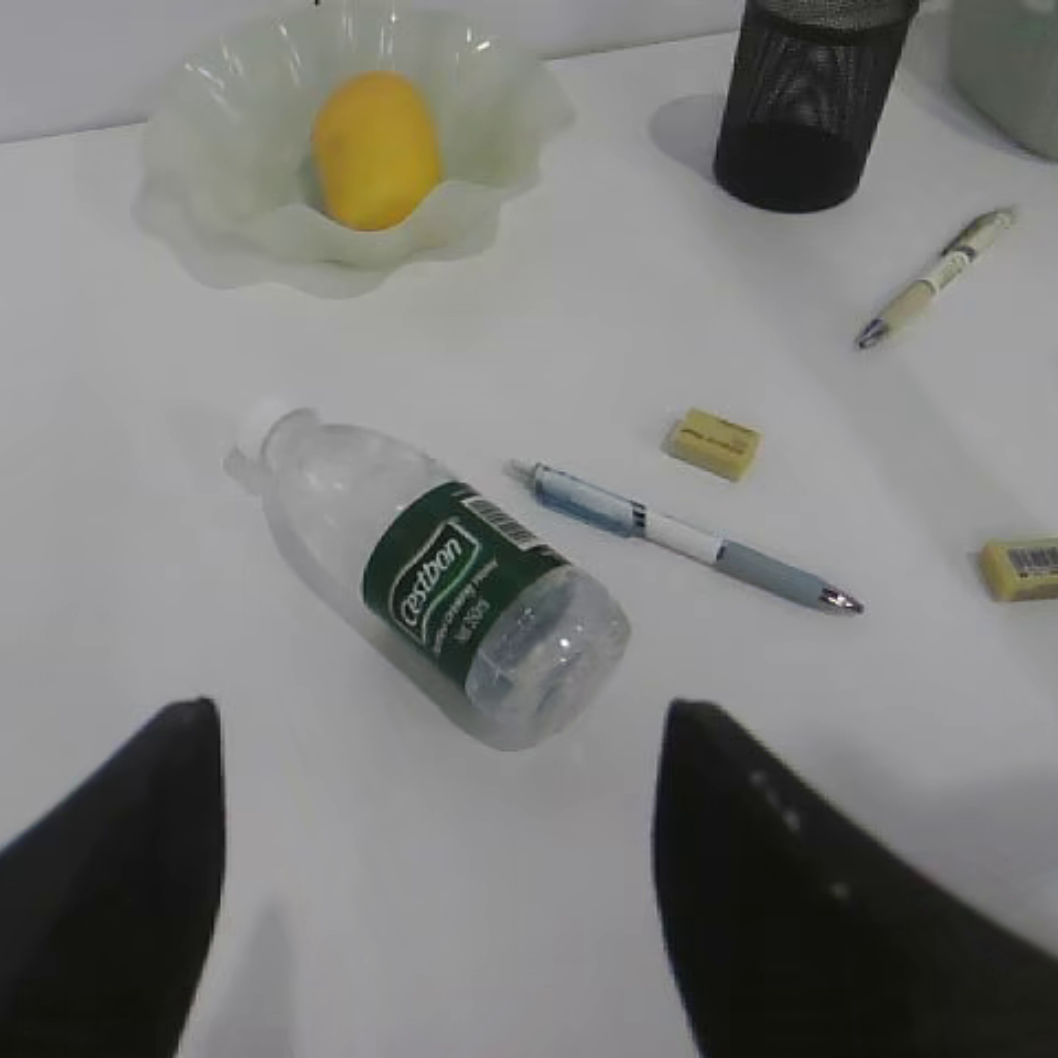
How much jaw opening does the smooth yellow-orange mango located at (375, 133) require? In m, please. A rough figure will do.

0.06

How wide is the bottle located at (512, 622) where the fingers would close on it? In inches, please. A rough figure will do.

2

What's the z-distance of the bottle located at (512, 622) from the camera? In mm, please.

353

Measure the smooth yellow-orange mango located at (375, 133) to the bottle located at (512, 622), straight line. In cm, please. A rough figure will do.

29

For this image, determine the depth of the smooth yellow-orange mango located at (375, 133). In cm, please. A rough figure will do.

54

